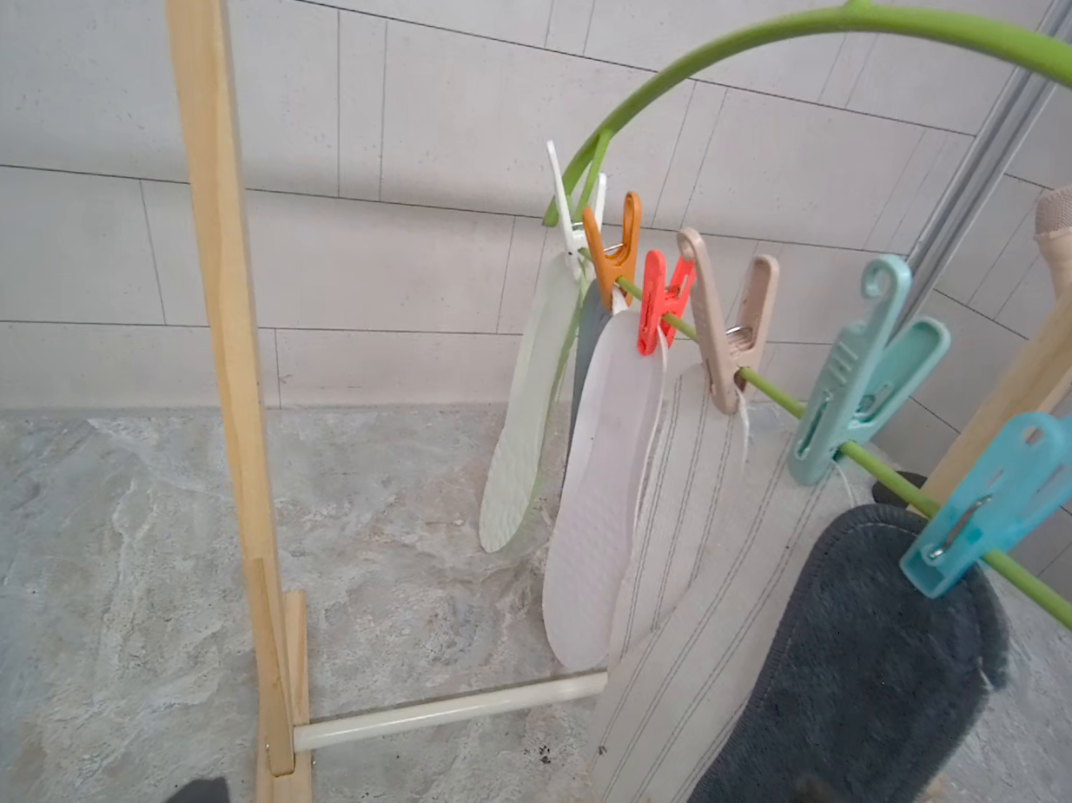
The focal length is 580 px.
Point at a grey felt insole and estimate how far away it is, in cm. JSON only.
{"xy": [860, 670], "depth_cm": 18.8}
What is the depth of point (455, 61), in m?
0.489
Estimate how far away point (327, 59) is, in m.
0.463
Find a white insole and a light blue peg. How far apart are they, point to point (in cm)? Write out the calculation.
White insole: pixel (599, 480), depth ≈ 33.7 cm
Light blue peg: pixel (1004, 498), depth ≈ 15.1 cm
Offset across the image ≈ 7.6 cm
Depth offset = 33.7 - 15.1 = 18.6 cm
Total distance = sqrt(offset across the image^2 + depth offset^2) = sqrt(7.6^2 + 18.6^2) = 20.1 cm
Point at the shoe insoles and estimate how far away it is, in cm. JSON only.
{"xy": [688, 552], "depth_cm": 27.4}
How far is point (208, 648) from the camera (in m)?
0.385
